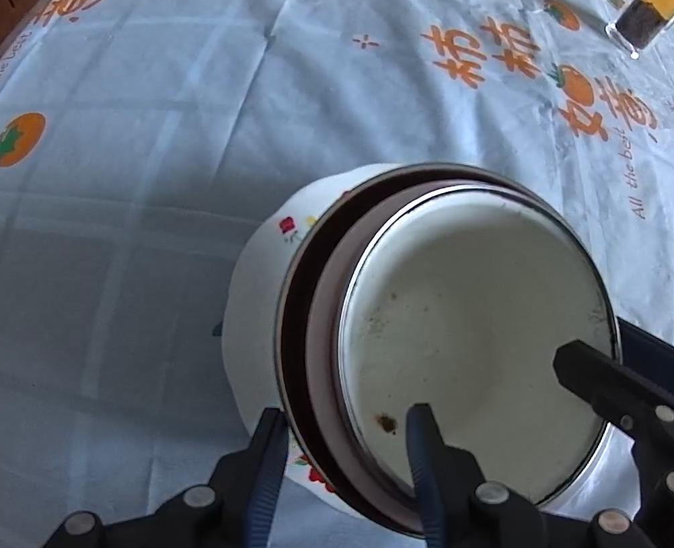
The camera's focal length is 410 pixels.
- what's the real distance the white enamel bowl seen at (468, 338) to the point at (333, 27)
- 11.2 inches
- Please identify which of the dark-rimmed bowl seen at (303, 338) and the pale blue cloth seen at (159, 136) is nearest the camera.
- The dark-rimmed bowl
- What's the camera's distance to the white enamel bowl seen at (468, 338)?
- 6.4 inches
- Can you tell if the point at (15, 432) is more than 4 inches away from the camera? (yes/no)
- Yes
